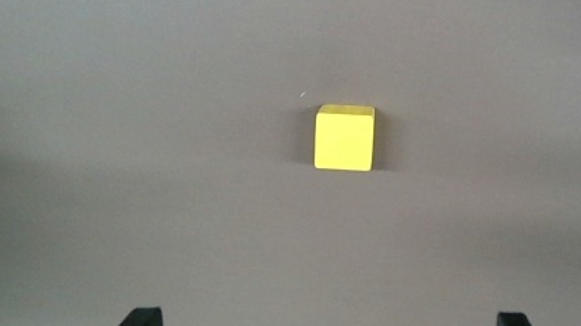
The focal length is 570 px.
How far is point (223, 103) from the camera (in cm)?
53.6
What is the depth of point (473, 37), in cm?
51.6
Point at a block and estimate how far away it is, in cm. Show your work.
Location: (343, 138)
Edges: (313, 136), (375, 138)
Apparent size = √((375 - 313)² + (138 - 136)²) = 62 px
Actual size ≈ 5.3 cm
Depth = focal length × actual size / apparent size = 570 × 5.3 / 62 = 48.7 cm
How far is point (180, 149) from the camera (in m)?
0.547
